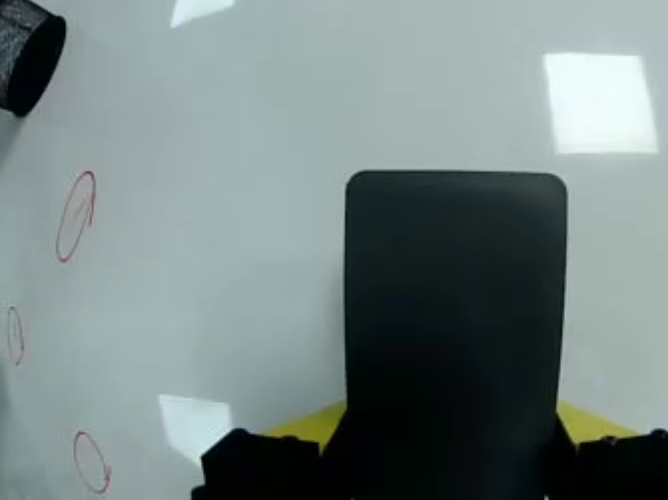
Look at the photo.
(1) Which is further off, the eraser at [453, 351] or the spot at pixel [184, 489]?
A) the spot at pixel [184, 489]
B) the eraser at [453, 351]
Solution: A) the spot at pixel [184, 489]
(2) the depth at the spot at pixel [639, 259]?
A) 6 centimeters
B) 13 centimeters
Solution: B) 13 centimeters
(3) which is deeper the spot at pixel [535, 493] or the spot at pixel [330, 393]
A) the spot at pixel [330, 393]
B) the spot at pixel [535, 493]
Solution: A) the spot at pixel [330, 393]
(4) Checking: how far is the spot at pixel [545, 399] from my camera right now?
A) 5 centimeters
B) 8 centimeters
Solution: B) 8 centimeters
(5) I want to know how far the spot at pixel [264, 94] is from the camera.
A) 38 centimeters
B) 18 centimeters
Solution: B) 18 centimeters
